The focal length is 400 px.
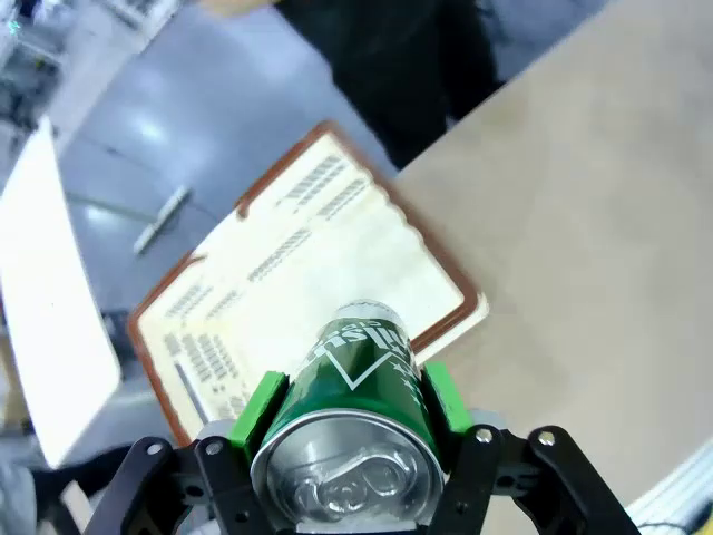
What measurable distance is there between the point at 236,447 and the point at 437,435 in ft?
0.188

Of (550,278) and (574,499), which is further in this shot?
(550,278)

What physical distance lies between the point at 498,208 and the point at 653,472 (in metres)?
0.439

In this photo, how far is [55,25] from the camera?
250.6cm

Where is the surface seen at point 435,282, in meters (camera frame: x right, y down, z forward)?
(0.111, 0.011, 0.548)

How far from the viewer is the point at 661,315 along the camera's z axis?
425mm

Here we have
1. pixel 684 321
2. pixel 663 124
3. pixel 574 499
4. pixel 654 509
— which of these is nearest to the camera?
pixel 574 499

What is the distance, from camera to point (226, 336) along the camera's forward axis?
0.656 m

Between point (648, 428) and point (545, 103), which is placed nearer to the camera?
point (648, 428)

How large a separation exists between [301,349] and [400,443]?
529 millimetres

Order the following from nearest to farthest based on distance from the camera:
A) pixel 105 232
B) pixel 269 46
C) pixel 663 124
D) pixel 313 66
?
pixel 663 124 < pixel 313 66 < pixel 269 46 < pixel 105 232

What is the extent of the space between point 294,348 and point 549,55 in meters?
0.615

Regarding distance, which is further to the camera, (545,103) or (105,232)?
(105,232)

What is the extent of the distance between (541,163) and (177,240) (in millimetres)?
1838

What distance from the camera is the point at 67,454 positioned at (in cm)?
85.8

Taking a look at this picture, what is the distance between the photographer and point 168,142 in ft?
6.735

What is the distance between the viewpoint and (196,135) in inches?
77.49

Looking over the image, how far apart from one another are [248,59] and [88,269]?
162.2 cm

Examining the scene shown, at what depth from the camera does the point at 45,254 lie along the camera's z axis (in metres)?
0.994

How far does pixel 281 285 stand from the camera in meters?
0.637

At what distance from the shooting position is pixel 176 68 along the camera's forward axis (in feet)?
7.043

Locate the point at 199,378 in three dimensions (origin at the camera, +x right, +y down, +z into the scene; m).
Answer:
(-0.219, 0.148, 0.534)

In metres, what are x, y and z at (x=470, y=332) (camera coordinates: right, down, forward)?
(0.156, 0.078, 0.523)
